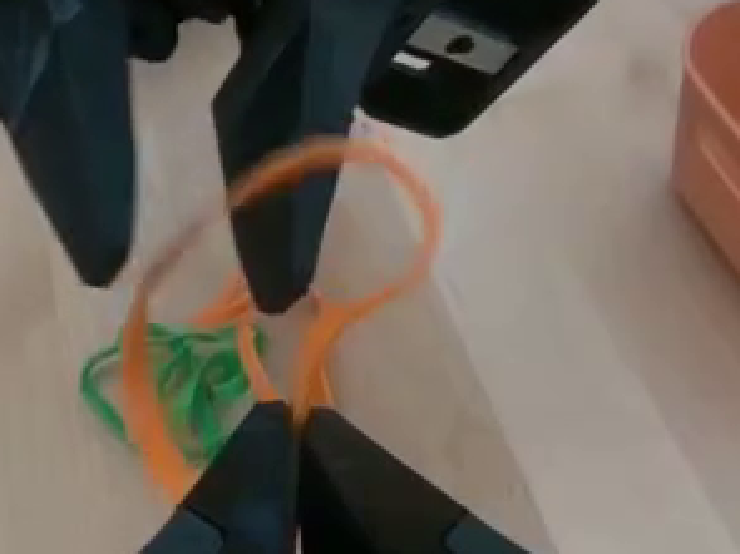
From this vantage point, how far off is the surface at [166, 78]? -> 0.374 metres
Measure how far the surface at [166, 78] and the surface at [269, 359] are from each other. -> 0.163 metres
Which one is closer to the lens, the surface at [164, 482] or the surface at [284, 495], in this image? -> the surface at [284, 495]
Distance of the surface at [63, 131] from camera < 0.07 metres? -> no
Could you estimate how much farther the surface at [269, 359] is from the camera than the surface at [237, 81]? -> 0.116 metres
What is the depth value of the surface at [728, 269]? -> 0.297 metres
